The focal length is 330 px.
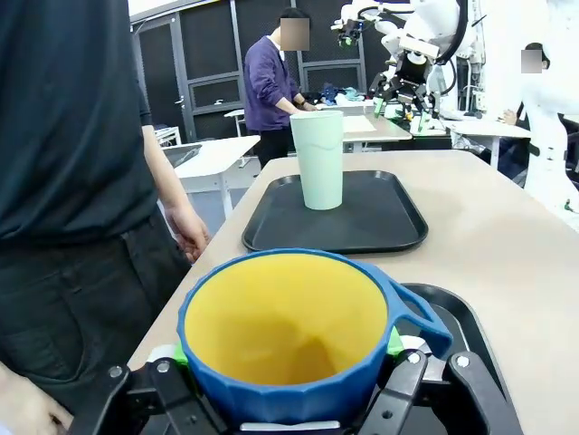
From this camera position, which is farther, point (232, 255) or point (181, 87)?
point (181, 87)

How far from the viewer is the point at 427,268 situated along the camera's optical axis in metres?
0.36

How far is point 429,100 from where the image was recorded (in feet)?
2.02

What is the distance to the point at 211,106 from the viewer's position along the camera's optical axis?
4.59 m

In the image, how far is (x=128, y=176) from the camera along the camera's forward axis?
0.36 meters

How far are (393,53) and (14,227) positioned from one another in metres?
0.74

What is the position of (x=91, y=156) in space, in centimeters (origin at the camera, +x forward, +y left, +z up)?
(29.6, 20.6, 7.0)

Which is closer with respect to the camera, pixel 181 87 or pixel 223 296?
pixel 223 296

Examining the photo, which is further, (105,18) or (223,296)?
(105,18)

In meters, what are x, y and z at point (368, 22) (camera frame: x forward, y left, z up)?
(1.855, -0.532, 1.335)

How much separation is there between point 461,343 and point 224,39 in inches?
194.29

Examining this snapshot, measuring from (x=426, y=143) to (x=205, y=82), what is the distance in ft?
12.48

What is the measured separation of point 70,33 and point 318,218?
43.2cm

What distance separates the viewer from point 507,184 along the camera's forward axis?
59.0cm

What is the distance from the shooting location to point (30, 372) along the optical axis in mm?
259

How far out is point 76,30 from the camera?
0.817 feet

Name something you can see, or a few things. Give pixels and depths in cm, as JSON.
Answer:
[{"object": "mug", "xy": [298, 344], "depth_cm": 14.6}]

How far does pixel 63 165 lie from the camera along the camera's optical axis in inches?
10.44
